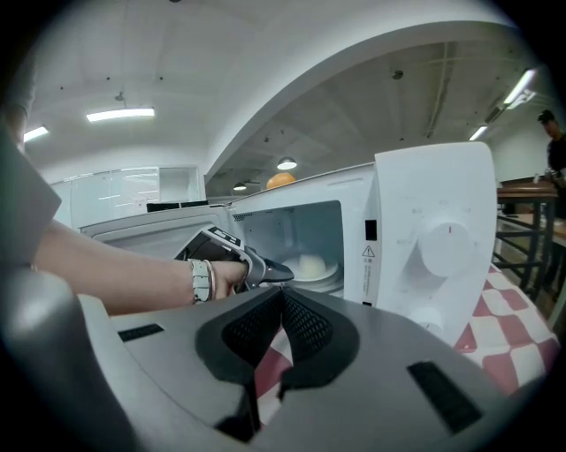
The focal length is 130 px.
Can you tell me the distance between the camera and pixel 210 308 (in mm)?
67

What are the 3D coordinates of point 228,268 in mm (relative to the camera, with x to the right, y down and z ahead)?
(-69, 55, 153)

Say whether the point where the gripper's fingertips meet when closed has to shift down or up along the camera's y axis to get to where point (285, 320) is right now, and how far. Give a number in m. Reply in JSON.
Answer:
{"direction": "down", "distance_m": 0.027}

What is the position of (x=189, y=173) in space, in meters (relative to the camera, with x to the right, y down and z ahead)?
(-2.358, -1.272, 2.791)

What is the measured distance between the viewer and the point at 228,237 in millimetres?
191

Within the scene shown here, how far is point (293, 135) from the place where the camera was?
3303 millimetres

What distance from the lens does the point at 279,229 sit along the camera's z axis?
485 mm

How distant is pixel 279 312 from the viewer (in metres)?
0.097

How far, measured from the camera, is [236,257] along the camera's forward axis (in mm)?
178

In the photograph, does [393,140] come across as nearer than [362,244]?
No

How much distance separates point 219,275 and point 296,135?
410.3cm

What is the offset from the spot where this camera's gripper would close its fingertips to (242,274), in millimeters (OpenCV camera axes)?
(-46, 12, 53)

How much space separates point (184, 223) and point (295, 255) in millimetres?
354

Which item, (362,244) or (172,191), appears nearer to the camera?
(362,244)

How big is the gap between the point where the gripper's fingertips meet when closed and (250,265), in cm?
6.5

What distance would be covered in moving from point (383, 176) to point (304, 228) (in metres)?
0.418

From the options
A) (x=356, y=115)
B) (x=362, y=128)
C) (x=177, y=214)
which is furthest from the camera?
(x=362, y=128)

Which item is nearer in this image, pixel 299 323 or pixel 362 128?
pixel 299 323

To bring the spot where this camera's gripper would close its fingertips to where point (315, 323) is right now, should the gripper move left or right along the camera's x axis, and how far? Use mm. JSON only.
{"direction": "right", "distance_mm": 26}

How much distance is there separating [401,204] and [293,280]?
266 millimetres

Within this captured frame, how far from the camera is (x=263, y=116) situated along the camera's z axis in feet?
4.449

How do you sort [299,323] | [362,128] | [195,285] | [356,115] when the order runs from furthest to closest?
[362,128] → [356,115] → [195,285] → [299,323]

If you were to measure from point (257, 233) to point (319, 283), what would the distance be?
0.239 m

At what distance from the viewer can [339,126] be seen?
2951 millimetres

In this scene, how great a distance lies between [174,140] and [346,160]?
5363mm

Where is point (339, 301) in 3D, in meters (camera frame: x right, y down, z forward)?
(0.037, 0.052, 0.079)

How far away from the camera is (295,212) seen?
50.9cm
